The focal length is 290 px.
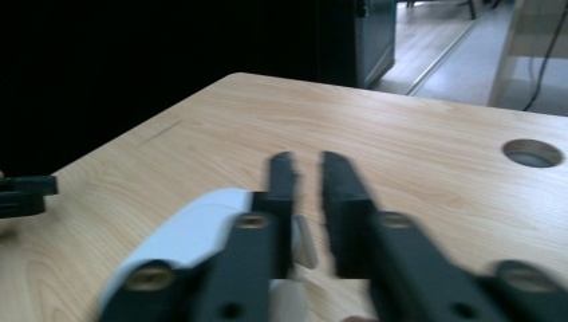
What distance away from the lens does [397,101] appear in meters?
0.429

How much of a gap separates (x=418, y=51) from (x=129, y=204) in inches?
91.82

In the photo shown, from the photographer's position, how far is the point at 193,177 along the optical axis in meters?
0.371

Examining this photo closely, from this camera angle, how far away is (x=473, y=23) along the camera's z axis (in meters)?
2.436

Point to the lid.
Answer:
[194,232]

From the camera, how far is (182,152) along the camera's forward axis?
0.425 metres

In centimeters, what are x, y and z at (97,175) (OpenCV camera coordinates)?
(-26.9, 2.1, 41.8)

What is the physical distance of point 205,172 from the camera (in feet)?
1.230

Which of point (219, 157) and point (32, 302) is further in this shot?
point (219, 157)

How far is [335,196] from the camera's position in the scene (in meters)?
0.081

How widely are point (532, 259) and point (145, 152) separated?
0.467m

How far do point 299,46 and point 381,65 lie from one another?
0.768 metres

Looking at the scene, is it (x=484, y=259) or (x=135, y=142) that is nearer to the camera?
(x=484, y=259)

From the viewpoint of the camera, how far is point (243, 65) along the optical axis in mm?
1082

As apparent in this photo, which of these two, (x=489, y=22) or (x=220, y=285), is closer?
(x=220, y=285)

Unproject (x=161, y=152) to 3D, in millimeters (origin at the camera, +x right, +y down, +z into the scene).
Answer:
(-183, -13, 437)

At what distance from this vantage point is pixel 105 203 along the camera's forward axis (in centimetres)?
36.2

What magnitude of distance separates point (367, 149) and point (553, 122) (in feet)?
0.684
